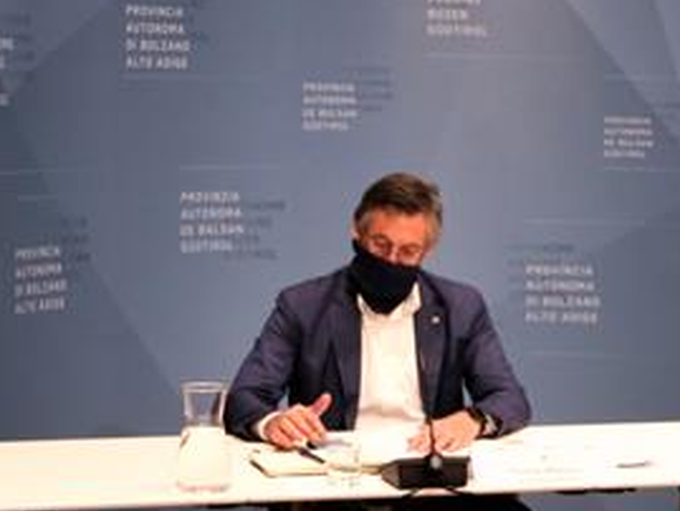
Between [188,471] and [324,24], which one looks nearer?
[188,471]

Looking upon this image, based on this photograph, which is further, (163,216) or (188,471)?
(163,216)

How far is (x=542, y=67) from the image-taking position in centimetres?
545

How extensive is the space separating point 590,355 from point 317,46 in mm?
1175

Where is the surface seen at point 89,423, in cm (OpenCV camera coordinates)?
(-66, 45, 522)

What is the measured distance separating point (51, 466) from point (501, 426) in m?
0.88

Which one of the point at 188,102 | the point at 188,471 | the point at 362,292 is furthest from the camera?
the point at 188,102

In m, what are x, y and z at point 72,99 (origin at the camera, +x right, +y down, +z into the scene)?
(-0.69, -0.40, 5.06)

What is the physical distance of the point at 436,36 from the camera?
5.42 metres

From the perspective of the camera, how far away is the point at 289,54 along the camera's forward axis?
536 cm

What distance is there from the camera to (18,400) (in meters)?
5.03

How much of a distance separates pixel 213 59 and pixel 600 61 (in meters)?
1.09

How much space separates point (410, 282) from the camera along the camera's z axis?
158 inches

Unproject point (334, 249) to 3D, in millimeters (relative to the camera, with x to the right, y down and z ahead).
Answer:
(-13, -18, 5484)

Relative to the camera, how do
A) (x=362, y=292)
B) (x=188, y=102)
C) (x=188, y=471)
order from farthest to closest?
1. (x=188, y=102)
2. (x=362, y=292)
3. (x=188, y=471)

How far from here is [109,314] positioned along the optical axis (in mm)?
5235

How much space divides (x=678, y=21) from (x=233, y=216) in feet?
4.46

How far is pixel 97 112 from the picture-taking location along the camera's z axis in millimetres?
5123

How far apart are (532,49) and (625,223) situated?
57cm

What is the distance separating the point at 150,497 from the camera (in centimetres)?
330

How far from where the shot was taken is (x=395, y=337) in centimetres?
406

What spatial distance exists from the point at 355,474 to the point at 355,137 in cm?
208

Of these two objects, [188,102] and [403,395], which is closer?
[403,395]
